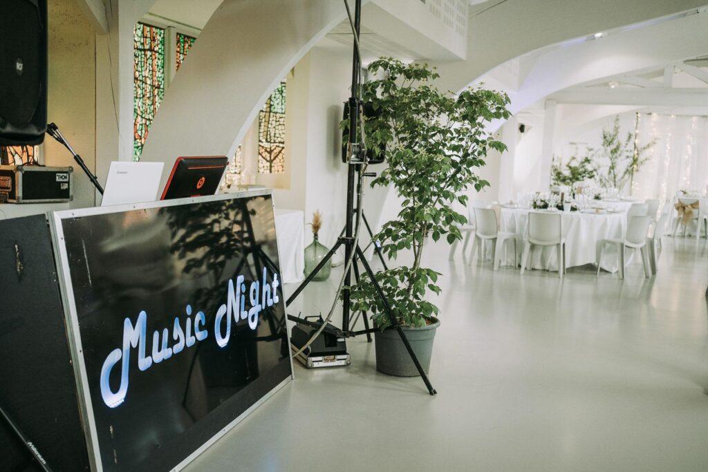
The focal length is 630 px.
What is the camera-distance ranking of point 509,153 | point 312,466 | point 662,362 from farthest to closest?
point 509,153, point 662,362, point 312,466

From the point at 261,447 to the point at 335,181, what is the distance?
5781mm

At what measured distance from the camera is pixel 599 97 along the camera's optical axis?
45.5 feet

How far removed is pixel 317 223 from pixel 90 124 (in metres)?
2.66

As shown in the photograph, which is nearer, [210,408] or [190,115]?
[210,408]

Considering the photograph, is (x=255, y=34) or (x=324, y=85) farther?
(x=324, y=85)

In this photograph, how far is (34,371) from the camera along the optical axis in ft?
7.10

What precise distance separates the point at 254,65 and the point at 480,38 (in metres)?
3.47

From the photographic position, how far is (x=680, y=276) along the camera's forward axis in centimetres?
828

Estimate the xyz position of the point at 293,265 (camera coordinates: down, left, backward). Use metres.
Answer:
(0.32, 0.66, -6.95)

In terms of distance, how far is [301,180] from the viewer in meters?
7.71

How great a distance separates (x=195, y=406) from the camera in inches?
110

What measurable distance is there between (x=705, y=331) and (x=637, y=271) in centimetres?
326

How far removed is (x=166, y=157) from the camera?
5414 millimetres

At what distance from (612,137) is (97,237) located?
47.1 feet

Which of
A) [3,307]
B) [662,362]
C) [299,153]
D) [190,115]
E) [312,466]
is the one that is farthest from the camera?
[299,153]

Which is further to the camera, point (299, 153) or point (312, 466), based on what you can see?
point (299, 153)

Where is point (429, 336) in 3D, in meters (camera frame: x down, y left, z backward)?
(0.62, -0.47, -3.95)

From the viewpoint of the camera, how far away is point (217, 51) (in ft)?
17.3

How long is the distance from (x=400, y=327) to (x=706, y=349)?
2688 mm

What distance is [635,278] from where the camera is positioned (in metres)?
8.03

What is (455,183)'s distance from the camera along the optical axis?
391cm

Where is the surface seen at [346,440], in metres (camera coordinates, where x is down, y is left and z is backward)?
(0.99, 0.03, -3.05)
